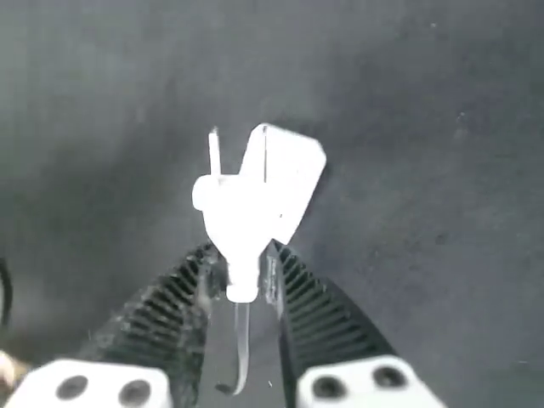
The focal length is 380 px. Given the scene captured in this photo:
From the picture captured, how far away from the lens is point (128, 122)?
16.6 cm

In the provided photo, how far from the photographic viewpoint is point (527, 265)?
19.3cm

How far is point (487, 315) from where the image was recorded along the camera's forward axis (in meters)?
0.210

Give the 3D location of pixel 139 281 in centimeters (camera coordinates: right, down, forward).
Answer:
(-6.9, 4.5, 20.9)

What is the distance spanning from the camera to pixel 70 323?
226 mm

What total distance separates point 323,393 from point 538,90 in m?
0.148

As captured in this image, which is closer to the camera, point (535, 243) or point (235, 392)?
point (535, 243)

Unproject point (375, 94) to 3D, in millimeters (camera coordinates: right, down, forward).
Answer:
(44, -42, 156)

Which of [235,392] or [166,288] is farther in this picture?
[235,392]

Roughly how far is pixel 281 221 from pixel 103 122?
0.088 meters

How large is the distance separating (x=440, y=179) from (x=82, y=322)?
0.208m

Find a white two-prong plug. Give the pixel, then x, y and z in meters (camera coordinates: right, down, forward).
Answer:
(234, 212), at (-0.011, 0.005, 0.132)

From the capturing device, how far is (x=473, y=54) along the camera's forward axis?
147 mm

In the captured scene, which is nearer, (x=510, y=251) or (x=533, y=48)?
(x=533, y=48)

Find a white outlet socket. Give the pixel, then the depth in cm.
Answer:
(289, 170), 15.9 cm

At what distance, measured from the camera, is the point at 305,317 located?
0.312 feet

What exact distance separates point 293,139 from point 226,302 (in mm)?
104

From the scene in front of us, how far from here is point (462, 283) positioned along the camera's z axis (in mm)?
200

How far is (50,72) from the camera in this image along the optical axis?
15.7 cm
